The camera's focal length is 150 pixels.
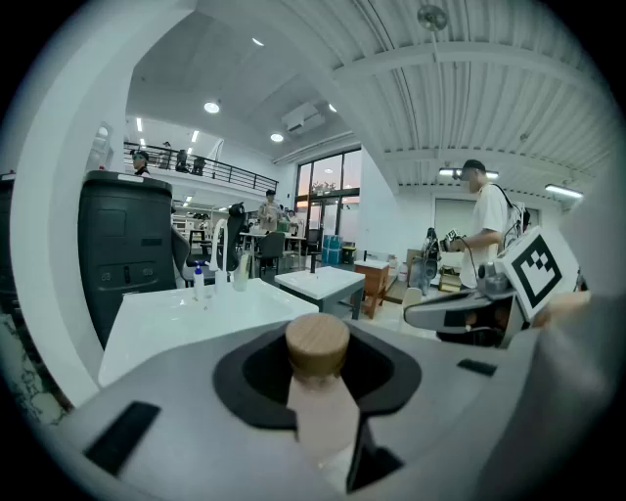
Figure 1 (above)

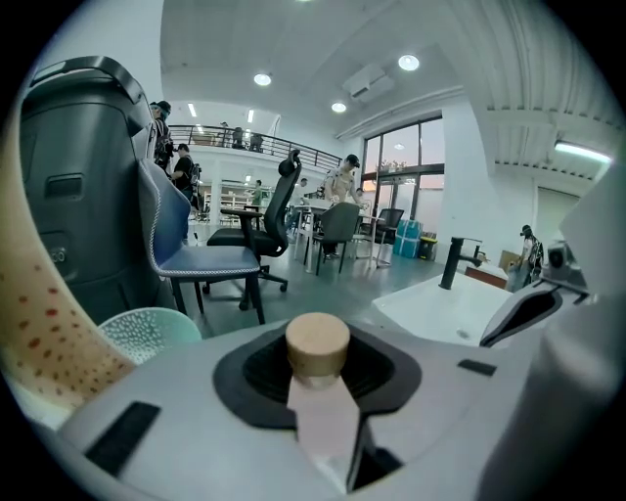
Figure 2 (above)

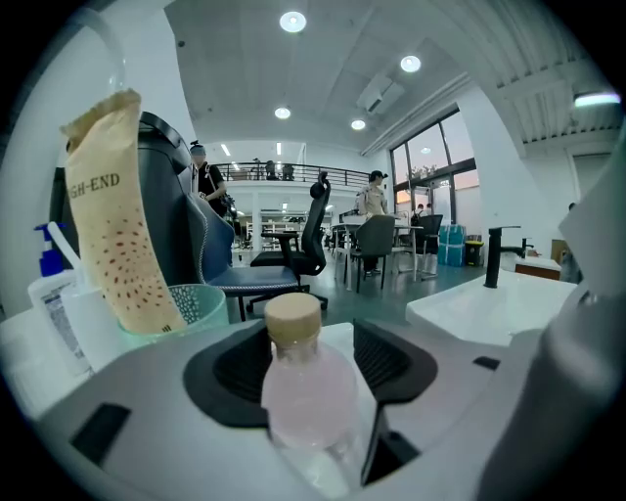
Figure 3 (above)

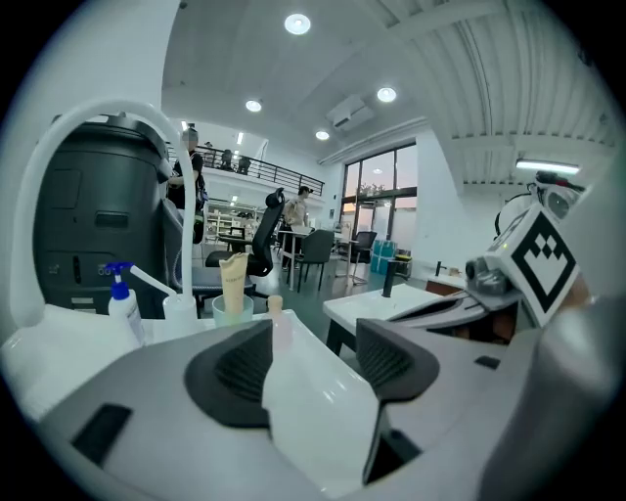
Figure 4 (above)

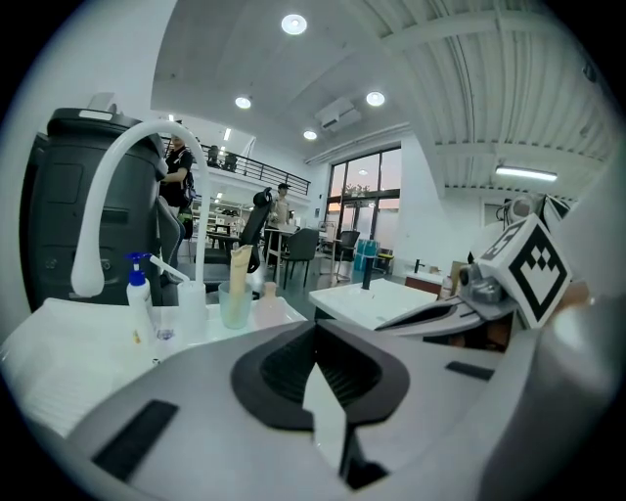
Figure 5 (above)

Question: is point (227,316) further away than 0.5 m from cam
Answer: No.

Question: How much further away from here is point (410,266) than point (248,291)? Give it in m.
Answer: 3.29 m.

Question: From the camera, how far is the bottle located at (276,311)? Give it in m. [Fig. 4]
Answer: 0.27 m.

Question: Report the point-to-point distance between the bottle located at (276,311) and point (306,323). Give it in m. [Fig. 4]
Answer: 0.99 m.

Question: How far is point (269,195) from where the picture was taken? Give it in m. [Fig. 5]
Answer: 1.32 m.

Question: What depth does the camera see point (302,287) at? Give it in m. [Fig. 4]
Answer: 1.92 m.

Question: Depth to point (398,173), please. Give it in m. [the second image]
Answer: 4.05 m.

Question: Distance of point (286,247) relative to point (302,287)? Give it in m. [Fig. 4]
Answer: 0.60 m.

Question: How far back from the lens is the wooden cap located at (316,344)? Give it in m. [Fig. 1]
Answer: 0.07 m.

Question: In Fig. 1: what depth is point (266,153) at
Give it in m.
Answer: 5.63 m.

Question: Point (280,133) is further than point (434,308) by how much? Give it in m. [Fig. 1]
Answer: 4.74 m.

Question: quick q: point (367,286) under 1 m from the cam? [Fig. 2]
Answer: No.

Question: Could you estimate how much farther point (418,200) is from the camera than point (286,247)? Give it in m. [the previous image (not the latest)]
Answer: 1.40 m.

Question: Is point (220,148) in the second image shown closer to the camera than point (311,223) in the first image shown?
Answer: Yes.

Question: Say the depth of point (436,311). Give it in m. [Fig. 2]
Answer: 0.26 m.

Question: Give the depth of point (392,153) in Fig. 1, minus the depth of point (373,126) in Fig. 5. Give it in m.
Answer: -1.61 m.

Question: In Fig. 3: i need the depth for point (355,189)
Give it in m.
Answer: 5.65 m.

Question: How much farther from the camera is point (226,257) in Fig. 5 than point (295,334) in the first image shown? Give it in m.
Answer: 0.94 m.

